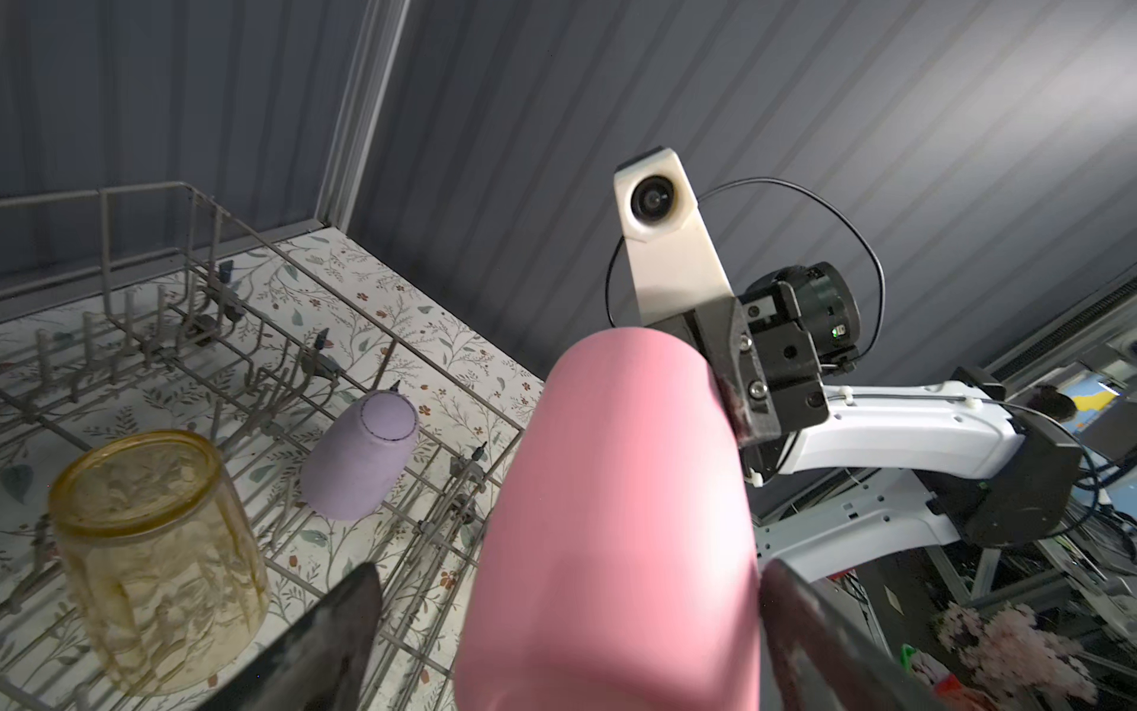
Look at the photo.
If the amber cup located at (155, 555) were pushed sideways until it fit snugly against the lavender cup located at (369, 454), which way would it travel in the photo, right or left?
Right

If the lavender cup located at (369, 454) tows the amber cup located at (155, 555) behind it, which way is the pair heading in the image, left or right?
Right

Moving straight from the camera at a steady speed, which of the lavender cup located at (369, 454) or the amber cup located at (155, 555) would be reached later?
The lavender cup

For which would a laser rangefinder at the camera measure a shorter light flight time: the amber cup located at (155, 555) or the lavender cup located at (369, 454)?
The amber cup

